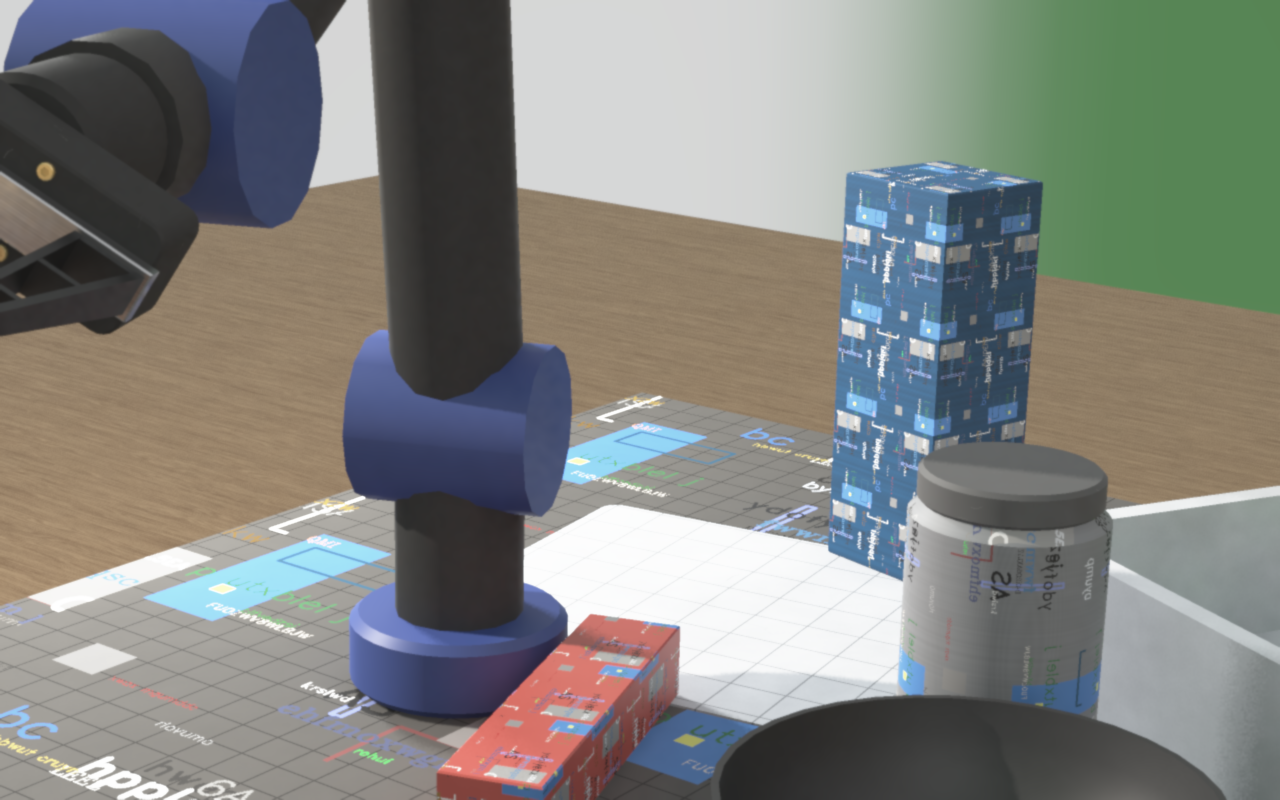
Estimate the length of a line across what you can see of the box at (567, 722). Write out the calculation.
Real size ≈ 5.4 cm
Endpoints: (525, 681), (617, 770)
Size in pixels = √((617 - 525)² + (770 - 681)²) = 128 px
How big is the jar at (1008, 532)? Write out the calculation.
Real size ≈ 11.0 cm
Endpoints: (995, 698), (1016, 443)
Size in pixels = √((1016 - 995)² + (698 - 443)²) = 256 px
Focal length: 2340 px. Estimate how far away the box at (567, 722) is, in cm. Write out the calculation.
Distance = focal length × real size / size in pixels = 2340 × 5.4 / 128 = 98.7 cm
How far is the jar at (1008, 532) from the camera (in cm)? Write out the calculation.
Distance = focal length × real size / size in pixels = 2340 × 11.0 / 256 = 100.5 cm
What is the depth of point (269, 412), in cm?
468.7
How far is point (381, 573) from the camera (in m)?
1.232
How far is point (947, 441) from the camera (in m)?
1.210
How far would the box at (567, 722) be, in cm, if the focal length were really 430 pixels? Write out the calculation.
Distance = focal length × real size / size in pixels = 430 × 5.4 / 128 = 18.1 cm
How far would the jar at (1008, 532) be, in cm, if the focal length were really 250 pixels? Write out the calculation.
Distance = focal length × real size / size in pixels = 250 × 11.0 / 256 = 10.7 cm
